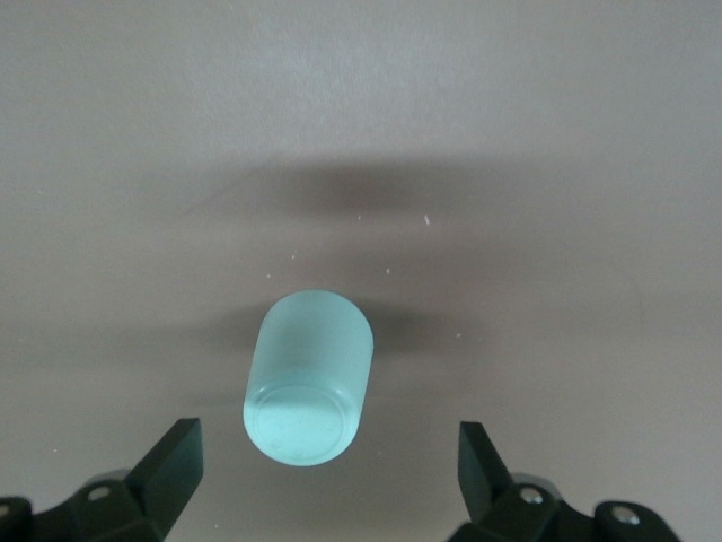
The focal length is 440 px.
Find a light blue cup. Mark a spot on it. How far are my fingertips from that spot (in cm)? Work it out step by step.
Where the fingertips would meet: pixel (335, 431), depth ≈ 16.4 cm
Light blue cup: pixel (314, 347), depth ≈ 22.2 cm
Ahead = object depth − fingertip depth = 22.2 − 16.4 = 5.8 cm
Right of the fingertips ≈ -1.4 cm
Down from the fingertips ≈ -2.2 cm
Distance = √(ahead² + right² + down²) = √(5.8² + (-1.4)² + (-2.2)²) = 6.4 cm
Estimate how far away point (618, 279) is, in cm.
27.5
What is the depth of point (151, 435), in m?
0.31
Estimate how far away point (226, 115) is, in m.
0.24
